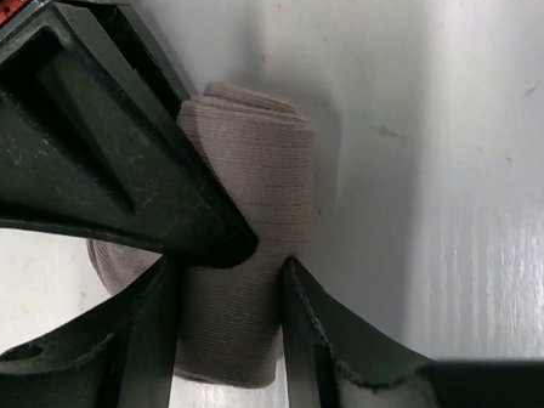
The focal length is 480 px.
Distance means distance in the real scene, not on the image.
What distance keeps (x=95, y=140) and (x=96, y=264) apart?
66mm

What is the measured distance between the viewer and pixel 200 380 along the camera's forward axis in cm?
14.3

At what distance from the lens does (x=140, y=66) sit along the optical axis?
14.5 centimetres

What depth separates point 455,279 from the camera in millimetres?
143

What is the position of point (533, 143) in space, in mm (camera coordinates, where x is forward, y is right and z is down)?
(135, 73, -17)

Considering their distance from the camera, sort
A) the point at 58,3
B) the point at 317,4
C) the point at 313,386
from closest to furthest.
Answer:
the point at 313,386
the point at 58,3
the point at 317,4

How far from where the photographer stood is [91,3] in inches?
4.81

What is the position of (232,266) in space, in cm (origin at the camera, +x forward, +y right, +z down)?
(13.6, -1.1, 1.8)

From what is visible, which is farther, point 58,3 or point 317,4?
point 317,4

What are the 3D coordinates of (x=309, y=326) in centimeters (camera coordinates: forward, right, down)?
(9.2, 0.7, 2.4)

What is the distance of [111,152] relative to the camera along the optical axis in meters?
0.12

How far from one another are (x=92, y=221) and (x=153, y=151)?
2.8 cm

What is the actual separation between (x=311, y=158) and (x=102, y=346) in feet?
0.28

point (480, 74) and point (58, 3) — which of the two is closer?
point (58, 3)

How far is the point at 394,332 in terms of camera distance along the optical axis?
0.492 feet

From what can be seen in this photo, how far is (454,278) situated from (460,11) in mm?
78

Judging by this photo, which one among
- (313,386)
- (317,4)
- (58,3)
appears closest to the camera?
(313,386)

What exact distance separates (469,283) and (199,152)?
8.7cm

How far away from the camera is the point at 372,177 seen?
0.494 feet

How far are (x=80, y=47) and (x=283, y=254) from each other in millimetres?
76

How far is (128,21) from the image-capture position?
0.14 m

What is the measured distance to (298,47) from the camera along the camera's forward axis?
15.8 cm
